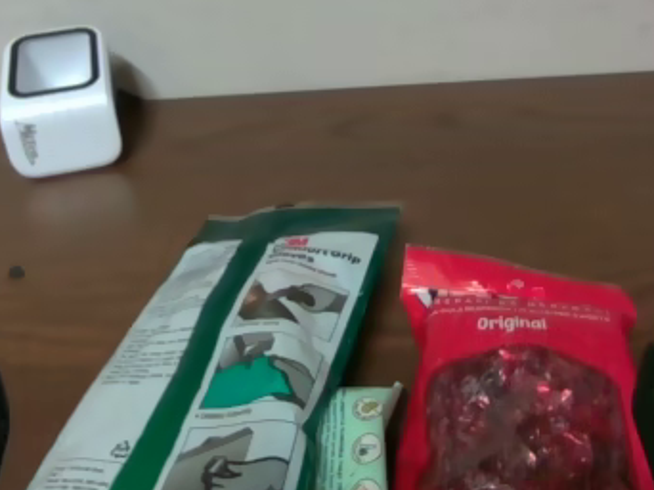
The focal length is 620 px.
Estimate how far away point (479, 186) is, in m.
0.45
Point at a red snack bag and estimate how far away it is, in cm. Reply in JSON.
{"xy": [521, 450], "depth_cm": 23.4}
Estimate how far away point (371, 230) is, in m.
0.35
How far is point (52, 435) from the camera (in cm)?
29.1
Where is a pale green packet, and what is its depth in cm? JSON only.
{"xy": [350, 475], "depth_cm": 23.3}
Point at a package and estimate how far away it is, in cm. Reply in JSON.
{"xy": [182, 448], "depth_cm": 24.1}
